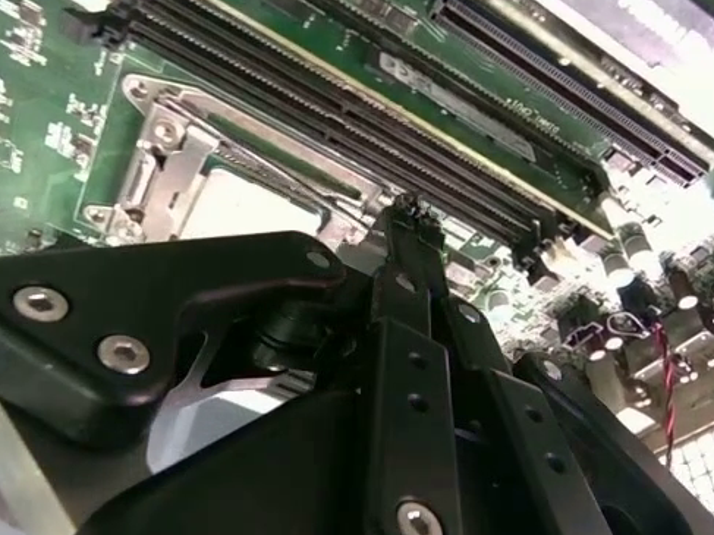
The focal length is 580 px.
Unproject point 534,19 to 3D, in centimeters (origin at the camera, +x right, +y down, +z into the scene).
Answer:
(2.4, -3.4, 7.9)

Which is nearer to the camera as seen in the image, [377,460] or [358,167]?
[377,460]

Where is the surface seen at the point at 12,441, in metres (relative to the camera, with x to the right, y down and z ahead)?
(-0.041, 0.021, 0.068)

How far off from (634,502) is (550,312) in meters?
0.127

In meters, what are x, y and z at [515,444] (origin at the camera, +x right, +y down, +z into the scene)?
(0.023, 0.026, 0.083)

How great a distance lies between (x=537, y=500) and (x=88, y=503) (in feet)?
0.177

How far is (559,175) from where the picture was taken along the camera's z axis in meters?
0.154

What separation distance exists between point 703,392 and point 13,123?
9.72 inches

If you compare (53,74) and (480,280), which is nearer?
(53,74)

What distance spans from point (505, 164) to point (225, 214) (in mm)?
93

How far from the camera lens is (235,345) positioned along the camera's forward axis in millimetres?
106

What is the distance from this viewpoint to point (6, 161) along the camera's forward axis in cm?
19.3

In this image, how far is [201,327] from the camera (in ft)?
0.298

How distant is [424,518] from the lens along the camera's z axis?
6.4 cm

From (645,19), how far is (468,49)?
0.256ft

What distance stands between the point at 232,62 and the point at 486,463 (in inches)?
4.91

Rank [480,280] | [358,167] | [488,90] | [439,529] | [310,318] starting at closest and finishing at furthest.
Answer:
1. [439,529]
2. [310,318]
3. [488,90]
4. [358,167]
5. [480,280]

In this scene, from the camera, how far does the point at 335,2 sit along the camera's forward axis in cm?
14.6

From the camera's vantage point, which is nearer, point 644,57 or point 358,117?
point 644,57

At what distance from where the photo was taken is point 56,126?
18.2 centimetres

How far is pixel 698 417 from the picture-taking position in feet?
0.649

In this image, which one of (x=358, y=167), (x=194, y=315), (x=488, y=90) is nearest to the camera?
(x=194, y=315)

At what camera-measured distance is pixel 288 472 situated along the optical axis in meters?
0.071
